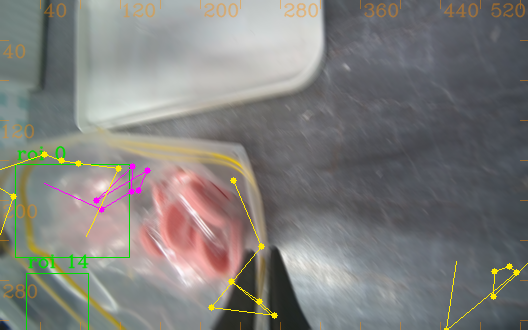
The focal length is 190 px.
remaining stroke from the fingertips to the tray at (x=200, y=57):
184 millimetres
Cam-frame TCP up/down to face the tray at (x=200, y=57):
Up
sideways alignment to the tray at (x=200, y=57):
72 millimetres left
